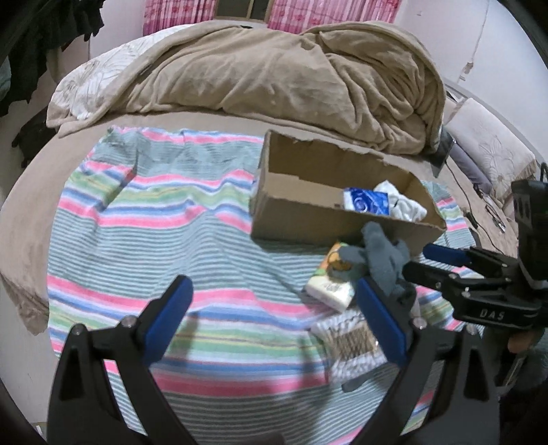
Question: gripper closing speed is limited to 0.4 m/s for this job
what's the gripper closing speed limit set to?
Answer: 0.4 m/s

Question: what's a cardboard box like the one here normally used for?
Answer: storing or shipping things

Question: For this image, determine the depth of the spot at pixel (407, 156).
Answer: 603 mm.

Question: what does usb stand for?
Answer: universal serial bus

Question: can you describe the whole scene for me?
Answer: a bed with a striped, pastel-coloured cover has an open cardboard box on it, with a few small soft-looking items in and in front of the box. black robot grippers reach in from the bottom and the right, and a beige blanket is bunched up behind the box.

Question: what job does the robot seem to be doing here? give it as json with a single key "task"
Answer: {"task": "sorting small items into a cardboard box"}

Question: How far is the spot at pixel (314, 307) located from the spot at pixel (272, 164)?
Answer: 189 mm.

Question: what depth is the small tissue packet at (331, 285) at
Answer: 184 mm.

